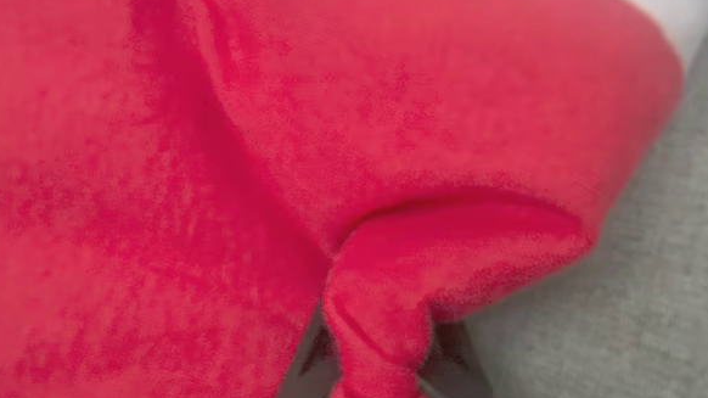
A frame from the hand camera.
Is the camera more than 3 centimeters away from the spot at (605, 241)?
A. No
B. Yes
B
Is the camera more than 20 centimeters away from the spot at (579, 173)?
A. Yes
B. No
B
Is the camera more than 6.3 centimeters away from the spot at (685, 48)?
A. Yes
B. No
A
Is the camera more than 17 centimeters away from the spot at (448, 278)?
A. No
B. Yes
A
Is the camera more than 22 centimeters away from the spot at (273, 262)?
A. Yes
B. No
B
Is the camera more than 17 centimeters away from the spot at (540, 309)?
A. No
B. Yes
A
